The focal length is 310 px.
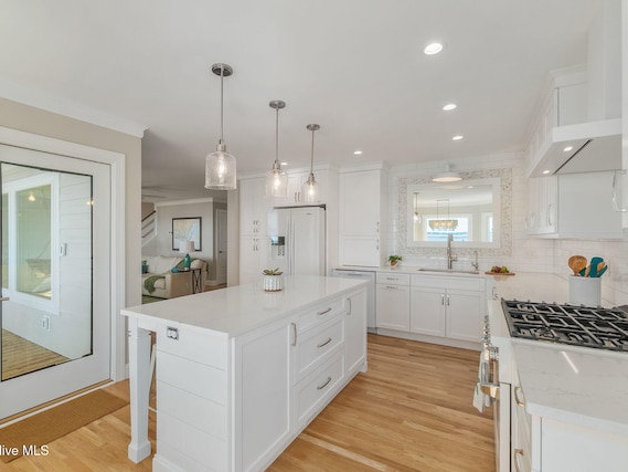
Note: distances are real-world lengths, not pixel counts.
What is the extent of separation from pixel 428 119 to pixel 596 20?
4.56ft

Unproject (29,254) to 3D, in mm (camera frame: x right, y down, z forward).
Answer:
(-2237, 147, 2305)

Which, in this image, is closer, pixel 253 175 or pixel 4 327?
pixel 4 327

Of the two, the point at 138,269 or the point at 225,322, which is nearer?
the point at 225,322

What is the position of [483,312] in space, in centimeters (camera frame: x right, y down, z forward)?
(193, 87, 358)

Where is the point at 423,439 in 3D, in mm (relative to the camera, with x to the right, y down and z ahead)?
(719, 1345, 2061)

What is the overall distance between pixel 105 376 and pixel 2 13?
272cm

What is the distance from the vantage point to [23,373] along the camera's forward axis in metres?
2.22

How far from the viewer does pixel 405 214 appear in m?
4.64

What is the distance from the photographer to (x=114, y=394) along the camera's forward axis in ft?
8.31

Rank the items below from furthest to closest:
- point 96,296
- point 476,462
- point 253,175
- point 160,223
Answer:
point 160,223 → point 253,175 → point 96,296 → point 476,462

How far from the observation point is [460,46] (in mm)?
1778

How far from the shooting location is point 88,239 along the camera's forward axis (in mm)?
2615

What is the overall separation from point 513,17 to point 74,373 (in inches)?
152

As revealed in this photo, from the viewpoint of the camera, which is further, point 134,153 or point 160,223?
point 160,223

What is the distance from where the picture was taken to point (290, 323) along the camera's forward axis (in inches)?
73.1

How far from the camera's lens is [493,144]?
3627 mm

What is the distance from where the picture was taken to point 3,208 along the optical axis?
213cm

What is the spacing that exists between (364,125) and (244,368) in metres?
2.45

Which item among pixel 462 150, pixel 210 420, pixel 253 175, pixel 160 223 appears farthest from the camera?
pixel 160 223

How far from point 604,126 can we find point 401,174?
11.1 feet

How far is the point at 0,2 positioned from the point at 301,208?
3482mm

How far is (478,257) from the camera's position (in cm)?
416
